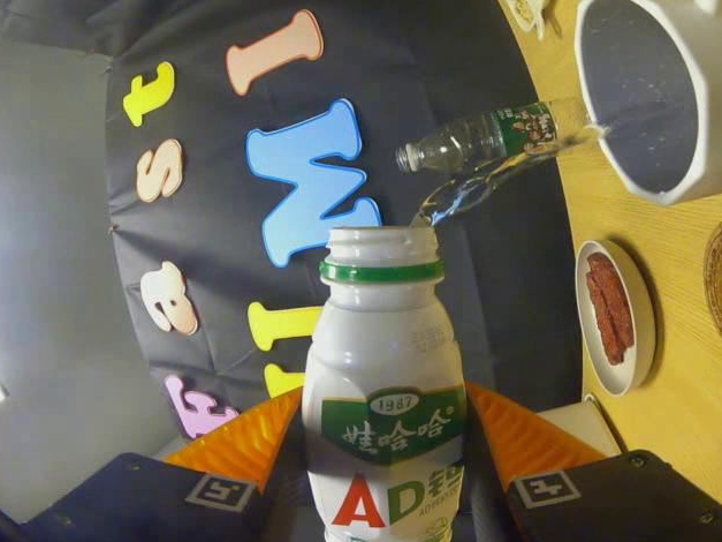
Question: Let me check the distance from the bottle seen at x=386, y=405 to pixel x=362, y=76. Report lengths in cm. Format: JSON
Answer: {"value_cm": 84.6}

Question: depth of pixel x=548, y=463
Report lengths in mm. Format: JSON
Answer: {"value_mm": 80}

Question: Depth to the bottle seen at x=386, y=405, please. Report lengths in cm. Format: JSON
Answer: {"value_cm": 10.0}

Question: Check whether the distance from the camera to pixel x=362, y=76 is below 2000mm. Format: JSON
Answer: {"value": true}

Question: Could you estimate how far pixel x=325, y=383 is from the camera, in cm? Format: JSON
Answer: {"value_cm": 10.8}

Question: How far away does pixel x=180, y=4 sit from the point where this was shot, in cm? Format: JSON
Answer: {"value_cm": 81.0}

